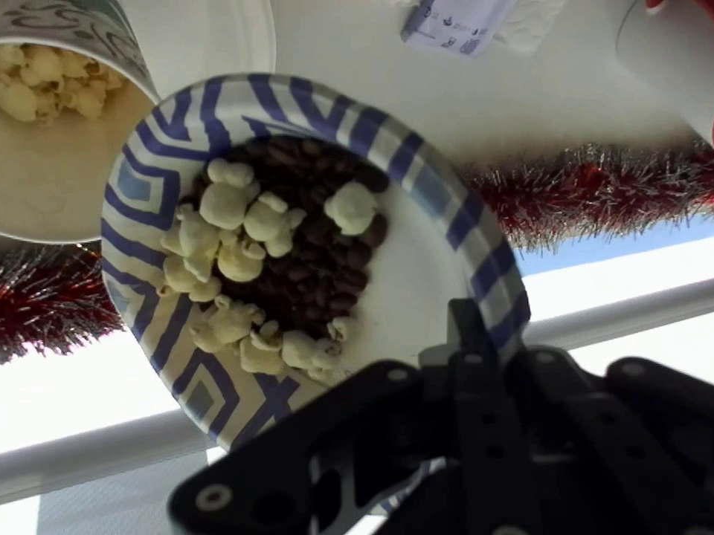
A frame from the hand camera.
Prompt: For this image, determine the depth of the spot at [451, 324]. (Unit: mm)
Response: 155

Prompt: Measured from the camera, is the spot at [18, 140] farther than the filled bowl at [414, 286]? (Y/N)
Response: Y

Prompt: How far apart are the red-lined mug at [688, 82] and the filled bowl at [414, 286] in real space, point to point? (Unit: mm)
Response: 275

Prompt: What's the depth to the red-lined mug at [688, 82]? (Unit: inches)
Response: 13.3

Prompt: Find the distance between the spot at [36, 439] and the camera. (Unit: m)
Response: 0.486

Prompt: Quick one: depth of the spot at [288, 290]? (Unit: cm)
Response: 20.4

